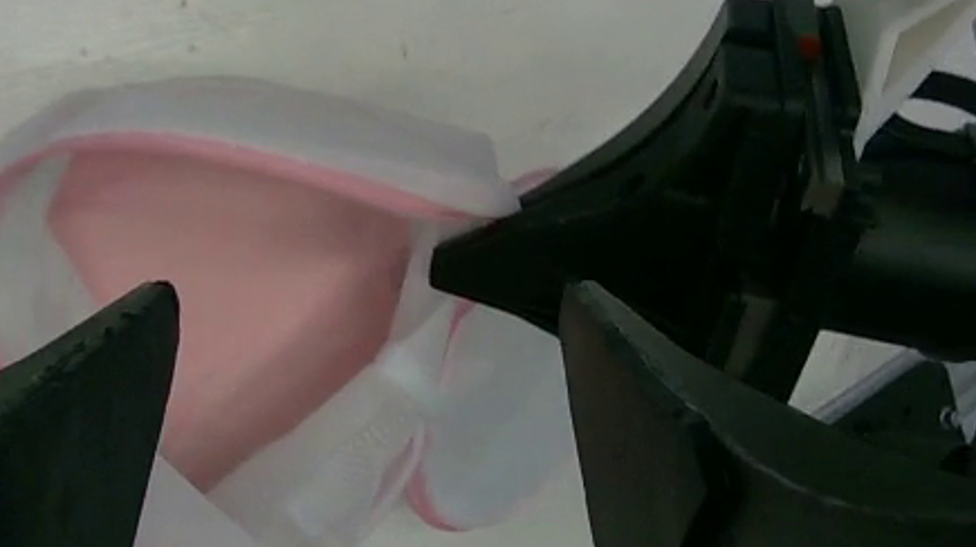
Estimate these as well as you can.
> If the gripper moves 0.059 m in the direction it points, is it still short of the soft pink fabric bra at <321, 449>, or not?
no
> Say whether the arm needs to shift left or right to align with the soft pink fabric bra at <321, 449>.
left
